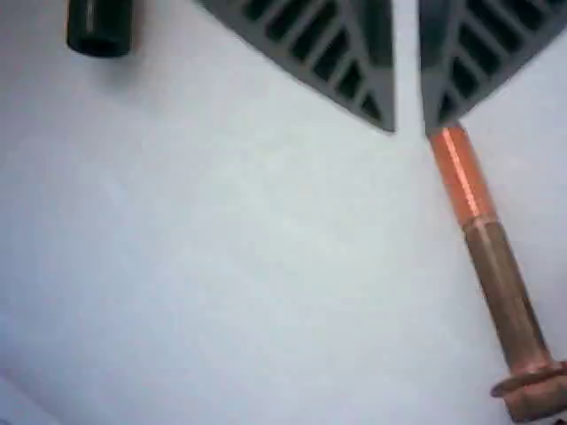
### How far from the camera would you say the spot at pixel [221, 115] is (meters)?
Close to 0.201 m.

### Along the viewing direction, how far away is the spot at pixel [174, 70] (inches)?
It's about 7.7 in away.

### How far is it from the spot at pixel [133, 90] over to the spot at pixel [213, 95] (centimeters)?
Around 3.8 cm, point to point.

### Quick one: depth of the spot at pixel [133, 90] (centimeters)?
Around 19.1 cm.

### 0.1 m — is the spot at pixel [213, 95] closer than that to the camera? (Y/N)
N

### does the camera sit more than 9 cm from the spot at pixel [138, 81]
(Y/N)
Y

